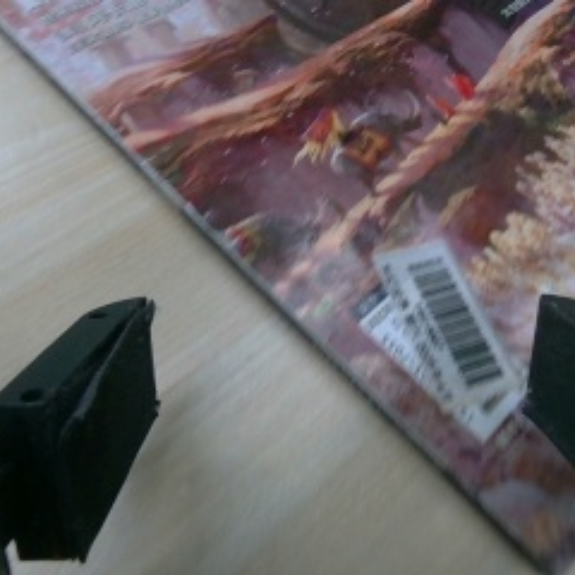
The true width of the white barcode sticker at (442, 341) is 0.9 in.
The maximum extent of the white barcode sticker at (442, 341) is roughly 1.9 in.
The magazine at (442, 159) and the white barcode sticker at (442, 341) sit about 2.1 in from each other.
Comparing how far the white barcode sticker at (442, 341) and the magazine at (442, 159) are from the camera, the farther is the magazine.
